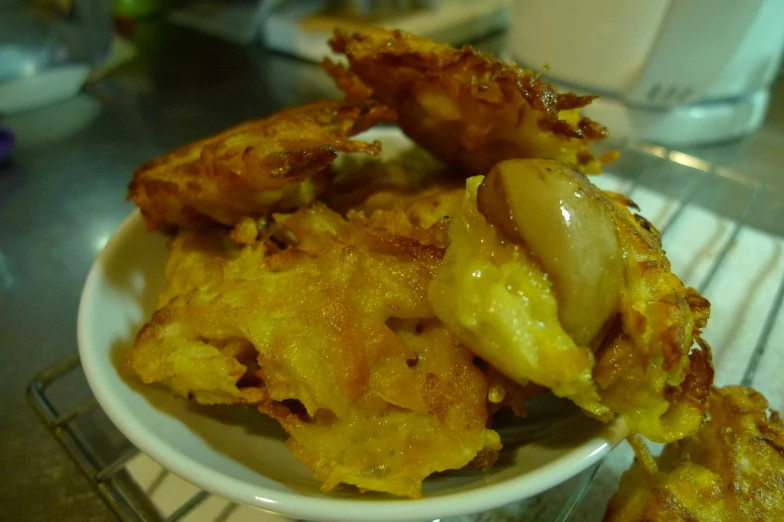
**need width of the stack of fritters
In metres, please. Round it. Just the number.**
0.13

